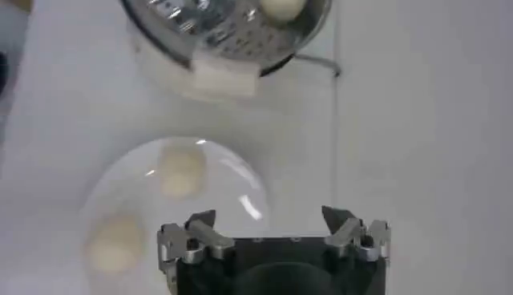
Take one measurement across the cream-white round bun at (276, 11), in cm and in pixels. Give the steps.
Actual size ≈ 5.7 cm
Edge pixels: (264, 11), (300, 11)
Apparent size = 300 − 264 = 36 px
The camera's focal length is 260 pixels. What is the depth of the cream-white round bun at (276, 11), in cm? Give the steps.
Distance = focal length × actual size / apparent size = 260 × 5.7 / 36 = 41.2 cm
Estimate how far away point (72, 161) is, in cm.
41.5
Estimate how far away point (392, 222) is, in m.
0.625
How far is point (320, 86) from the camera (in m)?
0.606
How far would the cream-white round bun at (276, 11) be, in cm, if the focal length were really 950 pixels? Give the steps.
Distance = focal length × actual size / apparent size = 950 × 5.7 / 36 = 150.4 cm
